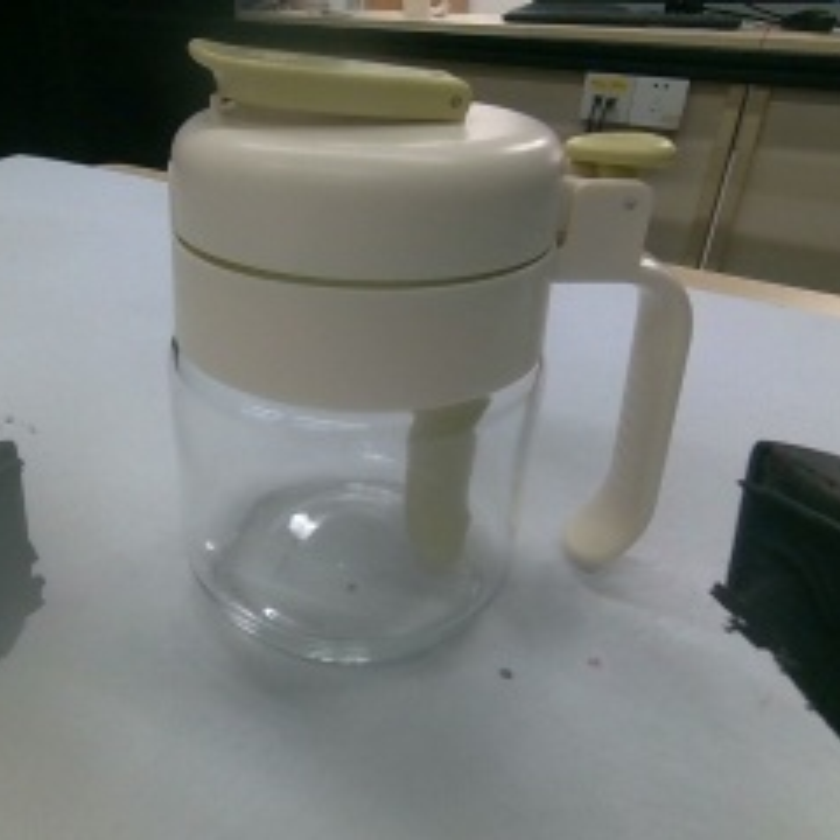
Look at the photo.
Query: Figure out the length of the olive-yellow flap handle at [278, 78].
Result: About 4.7 centimetres.
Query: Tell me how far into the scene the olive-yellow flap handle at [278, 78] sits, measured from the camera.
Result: About 13.2 centimetres.
